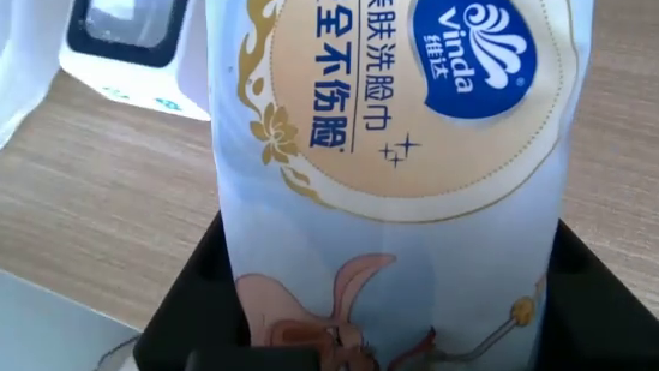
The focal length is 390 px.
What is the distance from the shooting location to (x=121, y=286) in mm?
293

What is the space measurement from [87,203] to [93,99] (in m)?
0.09

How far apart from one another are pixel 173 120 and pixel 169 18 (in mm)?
82

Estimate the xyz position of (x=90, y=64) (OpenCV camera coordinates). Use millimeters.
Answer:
(-155, -79, 256)

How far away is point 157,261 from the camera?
28.9 centimetres

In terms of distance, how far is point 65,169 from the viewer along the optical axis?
320 millimetres

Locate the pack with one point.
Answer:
(390,106)

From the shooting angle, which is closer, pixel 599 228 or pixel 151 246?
pixel 599 228

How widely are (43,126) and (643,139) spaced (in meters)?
0.44

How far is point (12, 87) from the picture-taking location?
0.28m

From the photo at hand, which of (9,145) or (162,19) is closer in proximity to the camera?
(162,19)

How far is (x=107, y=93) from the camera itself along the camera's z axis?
0.29m

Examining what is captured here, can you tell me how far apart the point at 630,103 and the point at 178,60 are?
0.920 ft

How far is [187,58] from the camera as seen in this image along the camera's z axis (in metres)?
0.24

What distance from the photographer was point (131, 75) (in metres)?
0.25

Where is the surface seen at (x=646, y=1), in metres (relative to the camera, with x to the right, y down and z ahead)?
(0.201, -0.117, 0.241)

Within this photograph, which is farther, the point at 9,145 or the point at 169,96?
the point at 9,145

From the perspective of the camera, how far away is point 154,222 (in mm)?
294
